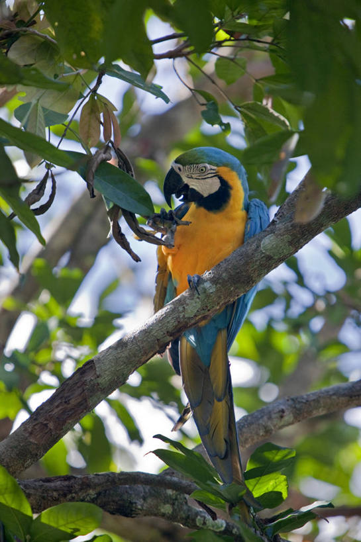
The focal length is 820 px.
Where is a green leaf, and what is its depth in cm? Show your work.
Position in the image: (117, 186)
Edge pixels: (67, 151), (153, 212)
Size in pixels = sqrt((153 - 67)**2 + (212 - 151)**2) = 105 px
True size ~ 18.2 cm
Distance from the camera = focal length * true size / size in pixels = 820 * 18.2 / 105 = 142.1 cm
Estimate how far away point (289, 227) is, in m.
1.517
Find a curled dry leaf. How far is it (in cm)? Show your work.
Position in the image: (94, 165)
Edge pixels: (90, 196), (105, 144)
Size in pixels = sqrt((105 - 90)**2 + (196 - 144)**2) = 54 px
True size ~ 9.5 cm
Distance from the camera = focal length * true size / size in pixels = 820 * 9.5 / 54 = 144.3 cm
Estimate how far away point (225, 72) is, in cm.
173.1
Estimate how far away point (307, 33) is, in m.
1.089
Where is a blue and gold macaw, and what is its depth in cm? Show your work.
Position in the image: (183, 269)
Edge pixels: (205, 147), (223, 480)
Size in pixels = sqrt((223 - 205)**2 + (480 - 147)**2) = 333 px
True size ~ 80.8 cm
Distance from the camera = focal length * true size / size in pixels = 820 * 80.8 / 333 = 199.0 cm
